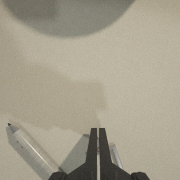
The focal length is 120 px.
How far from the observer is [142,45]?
0.12 m

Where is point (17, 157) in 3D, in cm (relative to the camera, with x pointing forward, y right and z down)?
(11.1, -6.4, 5.9)

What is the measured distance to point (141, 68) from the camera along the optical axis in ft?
0.38

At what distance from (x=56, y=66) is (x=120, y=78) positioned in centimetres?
6.2

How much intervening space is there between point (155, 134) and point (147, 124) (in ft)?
0.04

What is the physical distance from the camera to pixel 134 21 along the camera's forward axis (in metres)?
0.12

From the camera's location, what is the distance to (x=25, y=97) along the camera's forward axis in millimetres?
116

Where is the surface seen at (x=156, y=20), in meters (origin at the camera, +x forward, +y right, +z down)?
(0.120, 0.068, -0.070)

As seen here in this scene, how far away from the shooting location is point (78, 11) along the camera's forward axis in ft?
0.40

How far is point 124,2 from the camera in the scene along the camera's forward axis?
0.401ft

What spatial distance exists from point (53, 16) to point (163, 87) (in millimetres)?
128

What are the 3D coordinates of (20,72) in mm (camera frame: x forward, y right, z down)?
(118, -65, -16)

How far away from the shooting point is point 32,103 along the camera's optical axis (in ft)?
0.38

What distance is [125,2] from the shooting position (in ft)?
0.40

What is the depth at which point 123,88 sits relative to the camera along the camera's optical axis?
0.12 meters

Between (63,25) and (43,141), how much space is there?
0.11 meters
